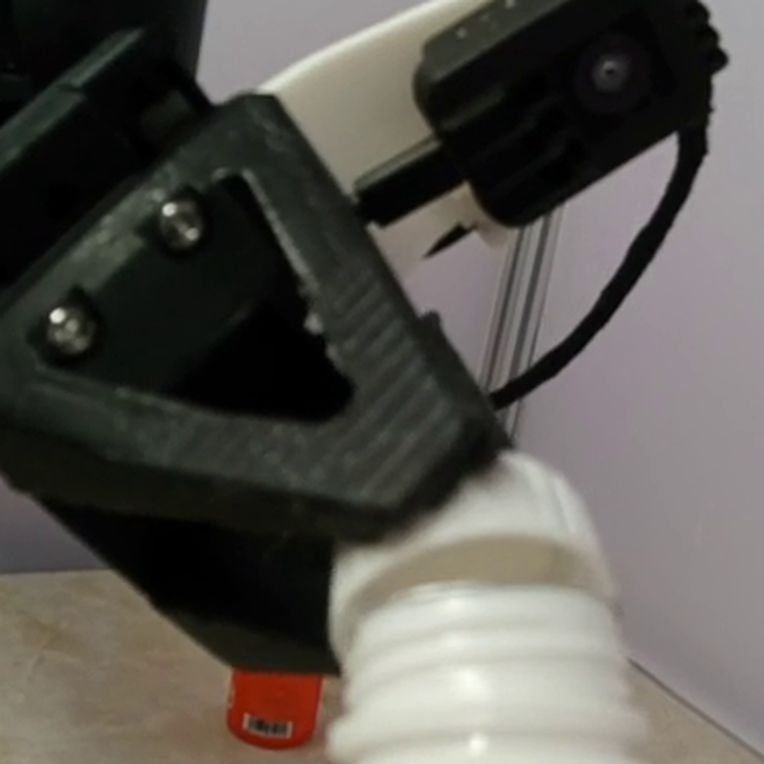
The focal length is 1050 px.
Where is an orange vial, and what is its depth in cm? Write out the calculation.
Position in the image: (274, 713)
Edges: (228, 709), (318, 714)
Apparent span = √((318 − 228)² + (714 − 709)²) = 90 px
True span ≈ 5.3 cm
Distance from the camera = focal length × true span ÷ apparent span = 1050 × 5.3 ÷ 90 = 61.8 cm
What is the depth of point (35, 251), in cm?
15.0
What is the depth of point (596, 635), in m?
0.09
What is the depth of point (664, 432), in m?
0.83
